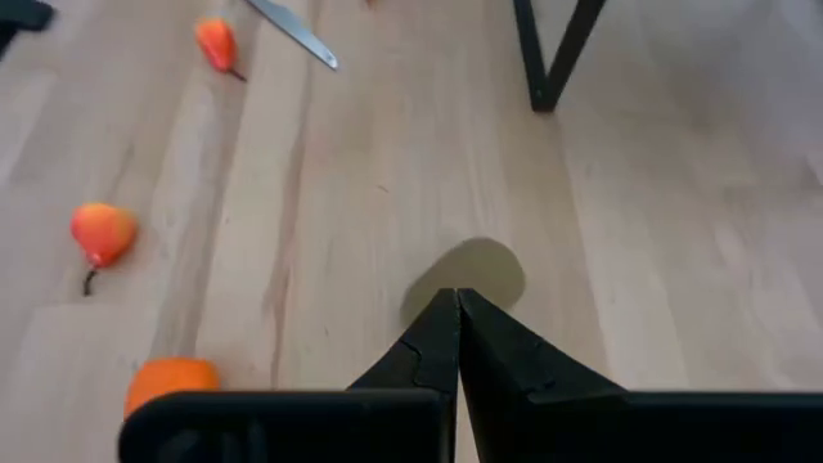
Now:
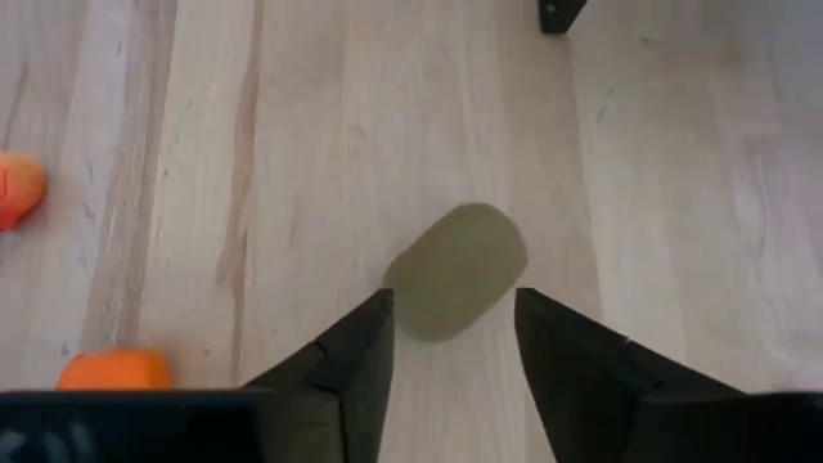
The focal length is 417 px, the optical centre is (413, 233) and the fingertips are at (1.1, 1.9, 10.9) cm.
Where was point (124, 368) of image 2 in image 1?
[183, 375]
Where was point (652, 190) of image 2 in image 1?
[641, 233]
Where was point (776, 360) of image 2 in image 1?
[777, 383]
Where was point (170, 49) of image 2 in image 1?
[237, 131]
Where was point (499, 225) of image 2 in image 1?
[498, 251]
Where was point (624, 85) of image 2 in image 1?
[608, 149]
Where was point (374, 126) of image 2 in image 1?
[396, 186]
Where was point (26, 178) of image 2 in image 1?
[123, 226]
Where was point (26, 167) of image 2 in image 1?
[124, 218]
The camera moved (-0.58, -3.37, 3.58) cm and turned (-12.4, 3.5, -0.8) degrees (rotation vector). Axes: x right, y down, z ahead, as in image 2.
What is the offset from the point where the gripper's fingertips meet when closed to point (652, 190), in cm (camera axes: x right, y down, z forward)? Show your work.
In image 1: (641, 233)
Lens distortion: small
Corrected for the turn = (641, 233) rotated by (12.4, -3.5, 0.8) degrees = (614, 146)
Parallax in y = 146 - 190 = -44 px
Pixels from centre = 146 - 233 = -87 px
Depth = (focal length * move down - pixels from centre * move ahead) / parallax = (417 * (-3.37) - (-87) * 3.58) / (-44) = (-1405.29 - (-311.46)) / (-44) = -1093.83 / (-44) = 24.9 cm
Right of the camera ≈ 14.4 cm
Down from the camera ≈ -2.6 cm
Offset = (right, down, depth) - fingertips = (14.4, -2.6, 24.9) - (1.1, 1.9, 10.9) = (13.3, -4.5, 14.0) cm
Between the fingers? no
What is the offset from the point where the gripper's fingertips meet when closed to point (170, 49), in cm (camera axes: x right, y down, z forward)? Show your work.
In image 1: (237, 131)
Lens distortion: small
Corrected for the turn = (237, 131) rotated by (12.4, -3.5, 0.8) degrees = (192, 20)
Parallax in y = 20 - 49 = -29 px
Pixels from centre = 20 - 233 = -213 px
Depth = (focal length * move down - pixels from centre * move ahead) / parallax = (417 * (-3.37) - (-213) * 3.58) / (-29) = (-1405.29 - (-762.54)) / (-29) = -642.75 / (-29) = 22.2 cm
Right of the camera ≈ -13.1 cm
Down from the camera ≈ -10.0 cm
Offset = (right, down, depth) - fingertips = (-13.1, -10.0, 22.2) - (1.1, 1.9, 10.9) = (-14.2, -11.9, 11.3) cm
Between the fingers? no
